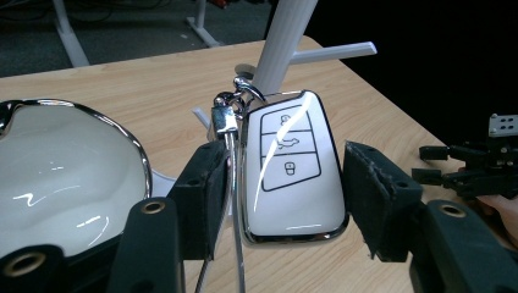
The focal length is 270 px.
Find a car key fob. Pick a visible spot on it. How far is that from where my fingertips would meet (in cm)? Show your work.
Where the fingertips would meet: pixel (281, 164), depth ≈ 11.4 cm
Car key fob: pixel (293, 211), depth ≈ 8.9 cm
Ahead = object depth - fingertip depth = 8.9 - 11.4 = -2.5 cm
Right of the fingertips ≈ 0.2 cm
Down from the fingertips ≈ 1.4 cm
Total distance = √(ahead² + right² + down²) = √((-2.5)² + 0.2² + 1.4²) = 2.9 cm
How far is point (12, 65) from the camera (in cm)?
129.3
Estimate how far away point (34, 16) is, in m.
1.57
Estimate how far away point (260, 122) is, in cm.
11.6
